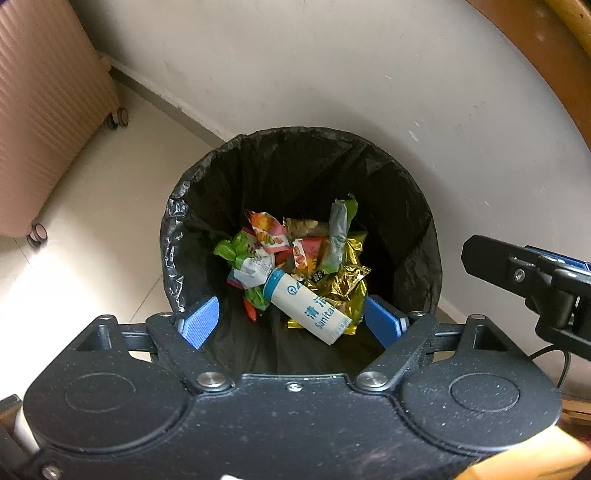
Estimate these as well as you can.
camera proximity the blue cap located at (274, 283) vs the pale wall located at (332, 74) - the pale wall
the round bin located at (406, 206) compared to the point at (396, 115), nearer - the point at (396, 115)
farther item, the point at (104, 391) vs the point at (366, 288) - the point at (366, 288)
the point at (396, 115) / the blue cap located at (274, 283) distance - 0.25 meters
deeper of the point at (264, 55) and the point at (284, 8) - the point at (264, 55)
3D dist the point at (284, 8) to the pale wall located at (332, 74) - 0.09 meters
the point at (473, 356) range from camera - 0.06 meters
